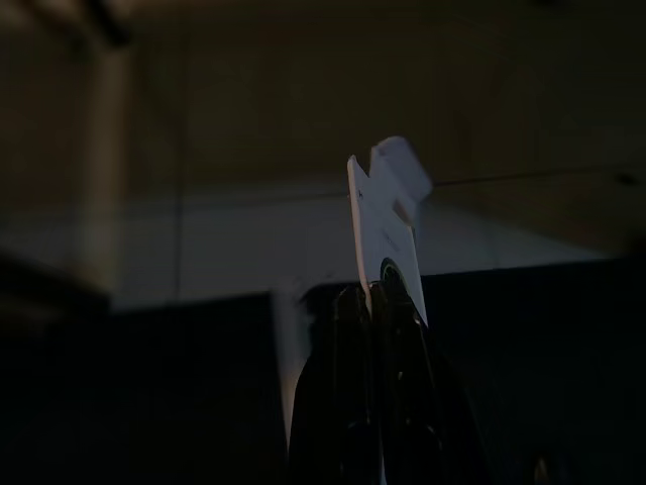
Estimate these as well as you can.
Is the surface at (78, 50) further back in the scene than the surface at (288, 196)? yes
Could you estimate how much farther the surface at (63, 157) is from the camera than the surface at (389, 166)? 26.1 inches
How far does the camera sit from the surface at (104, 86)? 34.5 inches
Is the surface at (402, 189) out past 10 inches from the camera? no
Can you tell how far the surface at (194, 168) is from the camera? 31.9 inches
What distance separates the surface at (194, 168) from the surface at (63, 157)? 10.9 inches
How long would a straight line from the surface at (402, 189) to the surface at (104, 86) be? 36.1 inches
